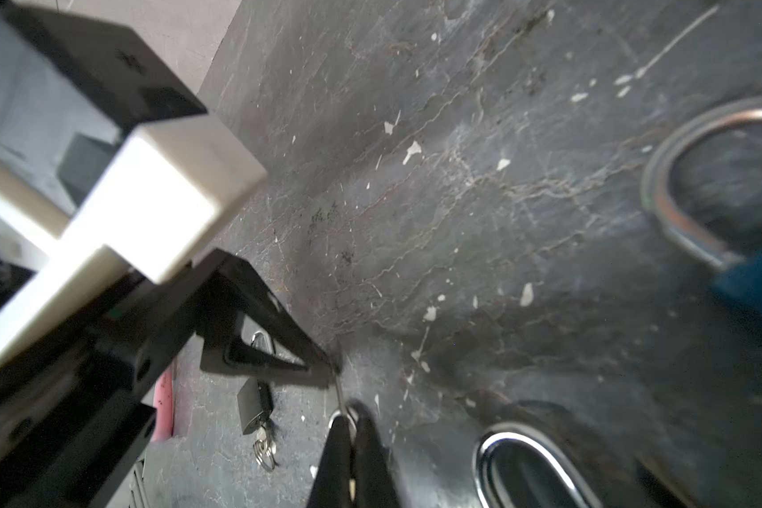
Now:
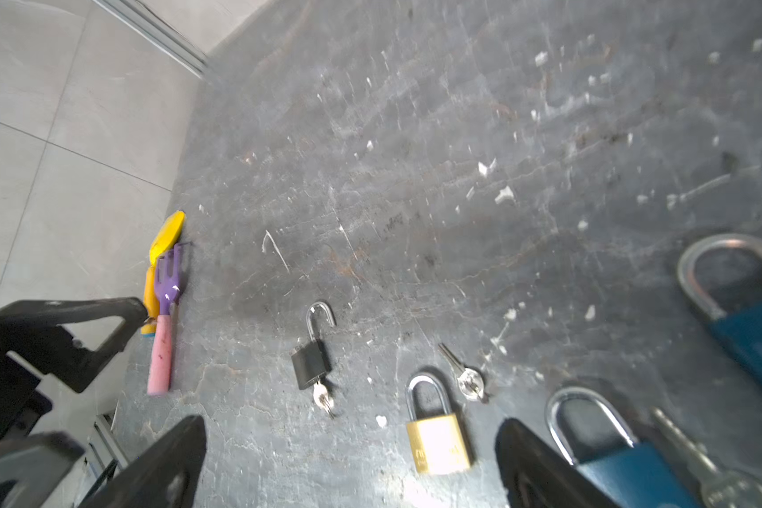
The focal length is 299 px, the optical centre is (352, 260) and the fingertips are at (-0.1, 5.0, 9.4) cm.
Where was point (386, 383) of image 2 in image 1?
[316, 422]
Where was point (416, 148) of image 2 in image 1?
[329, 128]
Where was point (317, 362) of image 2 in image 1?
[255, 401]
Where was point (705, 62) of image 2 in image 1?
out of view
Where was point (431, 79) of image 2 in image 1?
[338, 45]
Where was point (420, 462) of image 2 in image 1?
out of view
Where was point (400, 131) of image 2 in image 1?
[316, 115]
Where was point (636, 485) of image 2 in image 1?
out of view
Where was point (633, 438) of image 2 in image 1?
out of view
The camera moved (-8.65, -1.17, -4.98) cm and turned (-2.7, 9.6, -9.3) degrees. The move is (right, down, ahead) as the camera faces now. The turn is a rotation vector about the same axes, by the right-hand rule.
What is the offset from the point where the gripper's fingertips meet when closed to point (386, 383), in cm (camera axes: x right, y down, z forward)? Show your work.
Match in image 1: (316, 422)
Lens distortion: small
Without the rotation = (316, 422) rotated by (2.7, -9.6, 9.3) degrees = (240, 398)
Parallax in x = 240 - 386 = -146 px
Pixels from centre = 240 - 352 = -112 px
Depth = (focal length × move right - pixels from centre × move ahead) / parallax = (299 × (-8.65) - (-112) × (-4.98)) / (-146) = (-2586.35 - 557.76) / (-146) = -3144.11 / (-146) = 21.5 cm
Right of the camera ≈ 2.5 cm
Down from the camera ≈ 8.3 cm
From the fingertips = (right, down, depth) - fingertips = (2.5, 8.3, 21.5) - (-0.1, 5.0, 9.4) = (2.6, 3.3, 12.1) cm
Between the fingers? no
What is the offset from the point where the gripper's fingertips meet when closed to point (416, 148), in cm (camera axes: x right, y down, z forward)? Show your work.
Match in image 1: (329, 128)
Lens distortion: small
Without the rotation = (329, 128) rotated by (2.7, -9.6, 9.3) degrees = (301, 101)
Parallax in x = 301 - 416 = -115 px
Pixels from centre = 301 - 352 = -51 px
Depth = (focal length × move right - pixels from centre × move ahead) / parallax = (299 × (-8.65) - (-51) × (-4.98)) / (-115) = (-2586.35 - 253.98) / (-115) = -2840.33 / (-115) = 24.7 cm
Right of the camera ≈ 5.3 cm
Down from the camera ≈ -8.7 cm
From the fingertips = (right, down, depth) - fingertips = (5.3, -8.7, 24.7) - (-0.1, 5.0, 9.4) = (5.4, -13.7, 15.3) cm
Between the fingers? no
